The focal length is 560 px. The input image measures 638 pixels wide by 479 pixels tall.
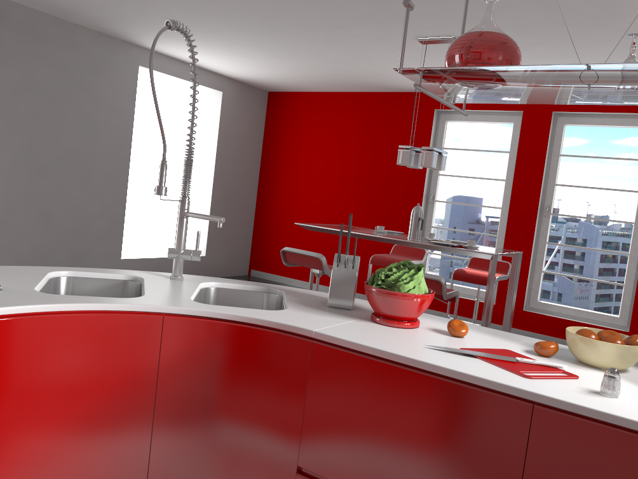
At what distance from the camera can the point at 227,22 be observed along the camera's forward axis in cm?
473

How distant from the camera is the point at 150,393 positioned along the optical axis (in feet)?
5.51

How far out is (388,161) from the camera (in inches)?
270

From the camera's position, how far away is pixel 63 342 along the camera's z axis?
156cm

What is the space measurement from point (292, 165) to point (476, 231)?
2.65 m

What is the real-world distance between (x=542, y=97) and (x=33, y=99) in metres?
4.85

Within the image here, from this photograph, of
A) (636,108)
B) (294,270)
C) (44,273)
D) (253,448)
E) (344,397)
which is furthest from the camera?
(294,270)

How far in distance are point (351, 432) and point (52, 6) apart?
4.84 metres

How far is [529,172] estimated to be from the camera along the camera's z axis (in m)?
5.97

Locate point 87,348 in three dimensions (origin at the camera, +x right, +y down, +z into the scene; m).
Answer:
(-0.66, 0.31, 1.60)

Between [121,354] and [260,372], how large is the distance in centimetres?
41

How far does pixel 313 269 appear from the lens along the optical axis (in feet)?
13.7

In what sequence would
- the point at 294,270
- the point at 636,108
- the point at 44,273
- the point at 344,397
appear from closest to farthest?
the point at 344,397 → the point at 44,273 → the point at 636,108 → the point at 294,270

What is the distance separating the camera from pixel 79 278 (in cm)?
205

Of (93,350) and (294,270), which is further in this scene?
(294,270)

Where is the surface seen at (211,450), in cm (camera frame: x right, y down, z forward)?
(-33, 64, 171)

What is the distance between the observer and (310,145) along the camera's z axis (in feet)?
24.6

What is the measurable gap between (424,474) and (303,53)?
473cm

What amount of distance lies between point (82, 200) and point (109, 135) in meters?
0.74

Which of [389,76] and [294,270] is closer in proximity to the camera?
[389,76]

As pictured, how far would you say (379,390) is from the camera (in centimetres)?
147

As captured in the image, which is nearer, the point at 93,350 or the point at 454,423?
the point at 454,423

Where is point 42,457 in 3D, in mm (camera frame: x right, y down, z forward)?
(-767, 604, 1568)
